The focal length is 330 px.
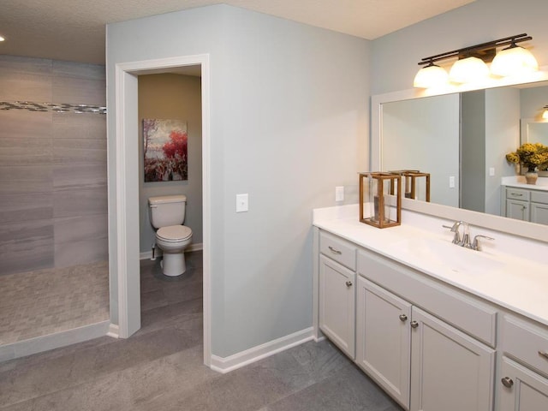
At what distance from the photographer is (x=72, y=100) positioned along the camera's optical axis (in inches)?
138

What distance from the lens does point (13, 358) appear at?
2.29m

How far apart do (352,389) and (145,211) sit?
3.17m

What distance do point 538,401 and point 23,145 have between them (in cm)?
424

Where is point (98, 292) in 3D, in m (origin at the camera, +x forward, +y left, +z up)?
(3.02, 1.58, -0.78)

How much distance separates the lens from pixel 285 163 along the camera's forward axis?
231 cm

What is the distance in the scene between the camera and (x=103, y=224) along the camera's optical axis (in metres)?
3.78

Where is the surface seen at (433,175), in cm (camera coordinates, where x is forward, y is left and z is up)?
(227, -109, 21)

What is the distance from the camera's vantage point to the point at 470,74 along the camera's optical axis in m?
1.91

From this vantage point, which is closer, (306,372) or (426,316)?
(426,316)

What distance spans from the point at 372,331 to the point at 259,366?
82 cm

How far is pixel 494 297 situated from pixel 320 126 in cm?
156

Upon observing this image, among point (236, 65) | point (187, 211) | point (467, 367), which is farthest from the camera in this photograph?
point (187, 211)

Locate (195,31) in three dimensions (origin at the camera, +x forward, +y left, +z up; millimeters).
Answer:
(2061, 483, 1075)

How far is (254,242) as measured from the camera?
7.36 ft

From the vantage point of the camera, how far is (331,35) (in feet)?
7.89

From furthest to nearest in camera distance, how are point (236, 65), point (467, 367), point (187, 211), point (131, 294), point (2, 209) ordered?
point (187, 211) → point (2, 209) → point (131, 294) → point (236, 65) → point (467, 367)

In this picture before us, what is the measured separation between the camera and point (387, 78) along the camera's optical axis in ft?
8.24

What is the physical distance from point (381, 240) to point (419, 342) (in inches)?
24.1

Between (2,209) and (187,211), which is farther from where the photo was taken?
(187,211)

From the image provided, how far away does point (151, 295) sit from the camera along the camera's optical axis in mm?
3238

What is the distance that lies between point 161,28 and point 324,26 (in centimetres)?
109

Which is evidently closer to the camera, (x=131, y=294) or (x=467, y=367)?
(x=467, y=367)
